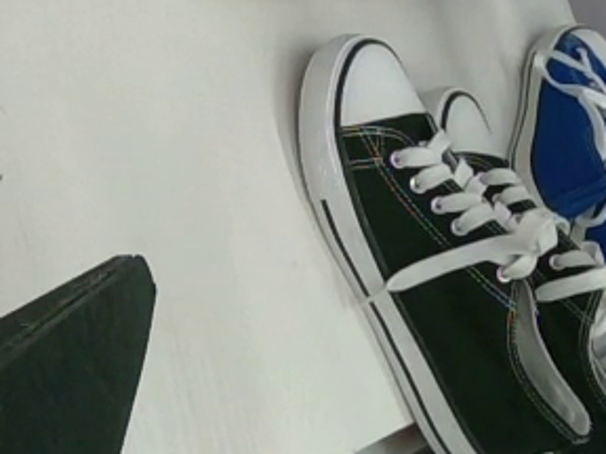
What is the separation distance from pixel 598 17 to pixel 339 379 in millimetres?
614

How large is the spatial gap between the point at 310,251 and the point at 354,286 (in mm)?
32

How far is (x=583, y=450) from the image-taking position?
0.46m

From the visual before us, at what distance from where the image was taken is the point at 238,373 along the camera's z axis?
1.246ft

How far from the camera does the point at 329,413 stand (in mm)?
412

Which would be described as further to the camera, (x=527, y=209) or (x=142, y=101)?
(x=527, y=209)

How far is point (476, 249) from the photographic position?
422 mm

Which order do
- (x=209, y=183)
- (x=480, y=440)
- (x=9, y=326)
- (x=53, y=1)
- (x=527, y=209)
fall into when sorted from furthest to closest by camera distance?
1. (x=527, y=209)
2. (x=480, y=440)
3. (x=209, y=183)
4. (x=53, y=1)
5. (x=9, y=326)

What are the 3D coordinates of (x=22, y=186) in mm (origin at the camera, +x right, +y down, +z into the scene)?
(-108, -16, 329)

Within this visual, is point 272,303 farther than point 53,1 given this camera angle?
Yes

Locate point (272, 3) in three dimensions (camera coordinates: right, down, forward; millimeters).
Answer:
(-17, -129, 469)

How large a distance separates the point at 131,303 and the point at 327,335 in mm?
290

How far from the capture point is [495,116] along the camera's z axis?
0.63 metres

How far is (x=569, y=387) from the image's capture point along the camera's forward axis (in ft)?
1.50

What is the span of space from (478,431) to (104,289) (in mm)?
344

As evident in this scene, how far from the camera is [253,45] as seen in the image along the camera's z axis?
0.45 meters

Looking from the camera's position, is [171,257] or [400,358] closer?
[171,257]

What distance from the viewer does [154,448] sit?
0.34 metres

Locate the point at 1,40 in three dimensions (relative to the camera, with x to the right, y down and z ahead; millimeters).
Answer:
(-122, -76, 340)

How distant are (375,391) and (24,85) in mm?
231

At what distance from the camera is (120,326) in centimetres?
13.8

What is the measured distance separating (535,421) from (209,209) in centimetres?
20.3

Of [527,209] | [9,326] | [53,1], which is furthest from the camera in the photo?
[527,209]
